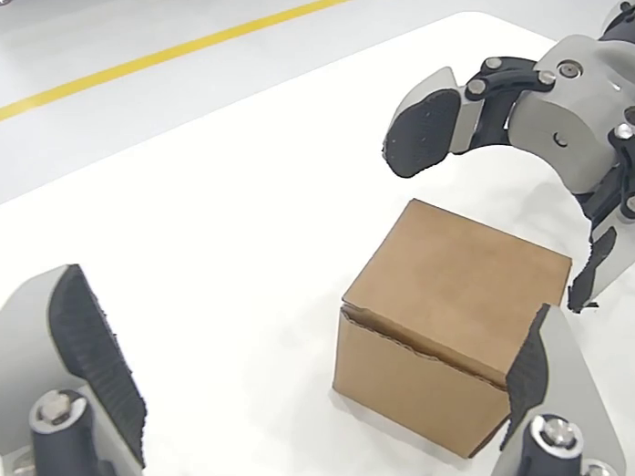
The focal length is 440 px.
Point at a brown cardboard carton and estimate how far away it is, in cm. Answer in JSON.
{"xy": [439, 312], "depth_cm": 17.9}
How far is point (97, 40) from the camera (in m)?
1.926
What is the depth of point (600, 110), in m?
0.193
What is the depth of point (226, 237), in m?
0.325
